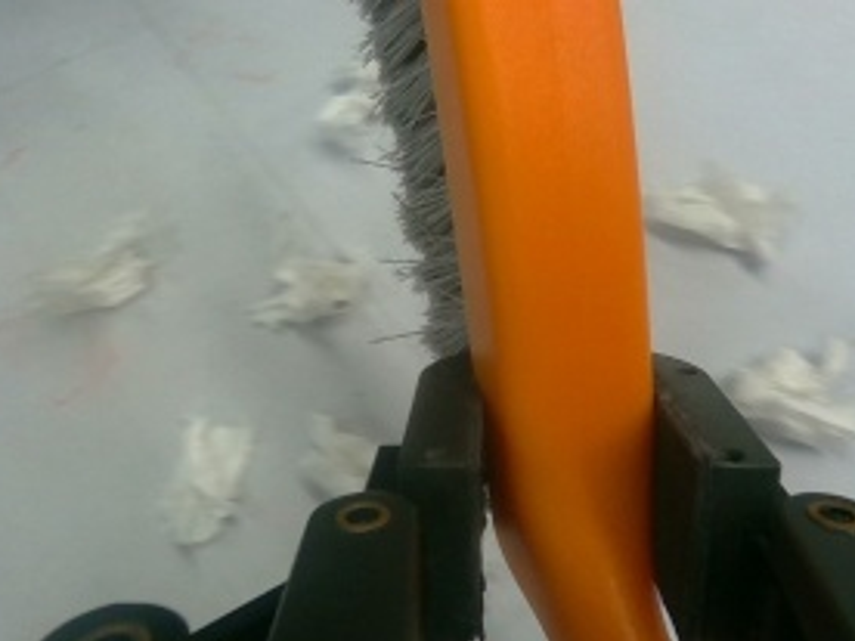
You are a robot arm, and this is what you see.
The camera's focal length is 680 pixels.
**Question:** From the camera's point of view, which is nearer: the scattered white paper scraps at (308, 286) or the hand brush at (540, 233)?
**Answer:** The hand brush.

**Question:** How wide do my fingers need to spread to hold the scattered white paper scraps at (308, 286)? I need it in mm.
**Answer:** 33 millimetres.

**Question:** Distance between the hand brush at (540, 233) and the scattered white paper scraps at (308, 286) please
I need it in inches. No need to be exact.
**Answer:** 7 inches.

